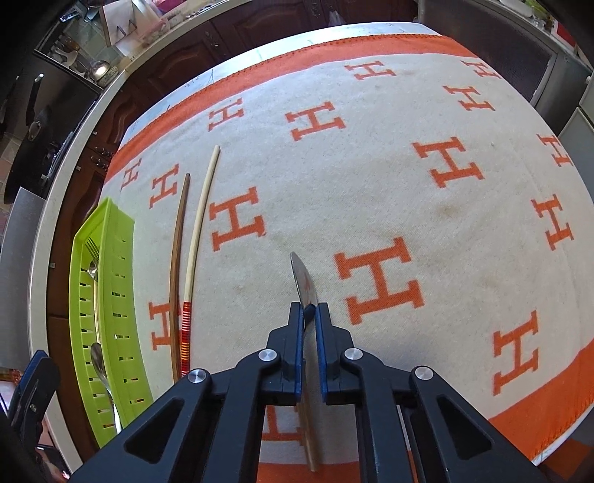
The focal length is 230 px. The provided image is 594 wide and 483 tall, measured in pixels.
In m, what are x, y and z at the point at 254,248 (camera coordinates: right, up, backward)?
(-0.038, 0.005, -0.161)

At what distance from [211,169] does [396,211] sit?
167mm

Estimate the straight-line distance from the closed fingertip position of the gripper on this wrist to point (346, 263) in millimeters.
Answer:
41

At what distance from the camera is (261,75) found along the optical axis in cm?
23.0

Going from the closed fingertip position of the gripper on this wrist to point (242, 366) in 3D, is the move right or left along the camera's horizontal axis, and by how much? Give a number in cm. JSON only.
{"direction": "left", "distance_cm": 2.4}

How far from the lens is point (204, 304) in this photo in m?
0.160

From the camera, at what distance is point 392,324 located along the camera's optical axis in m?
0.125

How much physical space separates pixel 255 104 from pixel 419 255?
226 millimetres

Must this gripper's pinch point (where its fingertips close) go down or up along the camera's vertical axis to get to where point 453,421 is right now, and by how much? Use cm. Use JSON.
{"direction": "down", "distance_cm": 1.6}

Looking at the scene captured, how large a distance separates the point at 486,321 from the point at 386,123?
171 millimetres

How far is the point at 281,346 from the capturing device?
8.8cm

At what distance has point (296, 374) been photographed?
0.073m

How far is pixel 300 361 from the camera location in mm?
78

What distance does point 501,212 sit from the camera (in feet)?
0.399

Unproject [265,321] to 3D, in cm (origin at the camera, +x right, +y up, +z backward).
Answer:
(-2.8, -4.3, -14.5)

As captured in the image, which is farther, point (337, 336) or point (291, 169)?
point (291, 169)

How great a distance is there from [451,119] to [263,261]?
207mm

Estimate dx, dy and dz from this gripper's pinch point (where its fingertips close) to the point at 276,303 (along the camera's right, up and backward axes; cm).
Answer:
(-2.2, 0.5, -1.7)

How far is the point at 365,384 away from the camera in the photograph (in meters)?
0.063

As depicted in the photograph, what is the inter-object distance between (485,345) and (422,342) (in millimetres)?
47

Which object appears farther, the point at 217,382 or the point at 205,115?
the point at 205,115

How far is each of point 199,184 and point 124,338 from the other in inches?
6.56

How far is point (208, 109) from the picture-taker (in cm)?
23.4

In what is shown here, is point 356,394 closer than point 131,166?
Yes

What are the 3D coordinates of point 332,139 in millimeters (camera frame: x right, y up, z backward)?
(20, 96, -171)

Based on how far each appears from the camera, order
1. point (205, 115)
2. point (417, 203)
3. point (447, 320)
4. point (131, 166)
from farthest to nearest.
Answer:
point (131, 166) → point (205, 115) → point (417, 203) → point (447, 320)

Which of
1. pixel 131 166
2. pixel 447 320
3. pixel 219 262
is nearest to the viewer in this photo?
pixel 447 320
